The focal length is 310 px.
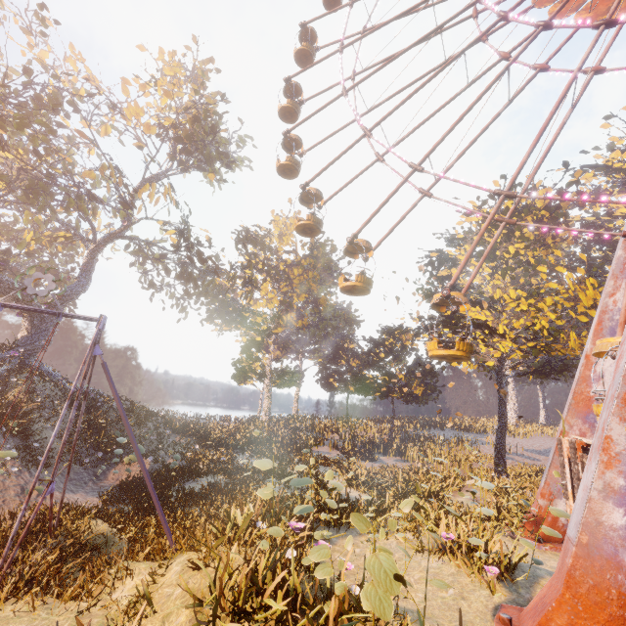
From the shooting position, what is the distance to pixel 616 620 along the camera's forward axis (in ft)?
17.6

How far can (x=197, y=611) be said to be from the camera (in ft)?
17.9

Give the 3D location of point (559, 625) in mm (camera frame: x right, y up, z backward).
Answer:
(4537, -5741, -5750)

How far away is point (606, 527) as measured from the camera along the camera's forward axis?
19.3ft

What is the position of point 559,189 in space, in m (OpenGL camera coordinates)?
(16.48, 8.26, -20.89)

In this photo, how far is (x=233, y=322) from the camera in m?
40.0

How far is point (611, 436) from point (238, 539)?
8.28 metres

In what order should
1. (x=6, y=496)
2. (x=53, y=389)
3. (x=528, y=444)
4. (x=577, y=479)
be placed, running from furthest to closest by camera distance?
(x=528, y=444) → (x=53, y=389) → (x=6, y=496) → (x=577, y=479)

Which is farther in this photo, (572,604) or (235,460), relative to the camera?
(235,460)

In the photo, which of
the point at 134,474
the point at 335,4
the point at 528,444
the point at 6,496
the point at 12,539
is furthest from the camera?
the point at 528,444

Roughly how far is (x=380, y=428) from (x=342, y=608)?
34366mm

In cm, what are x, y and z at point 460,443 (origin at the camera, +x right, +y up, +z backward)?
(1383, -1227, -2941)

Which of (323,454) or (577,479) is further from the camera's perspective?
(323,454)

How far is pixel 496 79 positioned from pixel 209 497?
22913mm

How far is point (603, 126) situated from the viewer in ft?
123

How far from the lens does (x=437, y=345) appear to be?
12.2 m

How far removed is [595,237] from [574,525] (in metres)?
51.6

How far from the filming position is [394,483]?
1769cm

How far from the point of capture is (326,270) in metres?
48.4

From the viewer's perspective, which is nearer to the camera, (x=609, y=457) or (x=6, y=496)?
(x=609, y=457)

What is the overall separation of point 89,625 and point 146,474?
15.9 ft

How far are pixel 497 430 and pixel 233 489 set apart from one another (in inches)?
698

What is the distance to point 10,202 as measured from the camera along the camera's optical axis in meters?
23.3
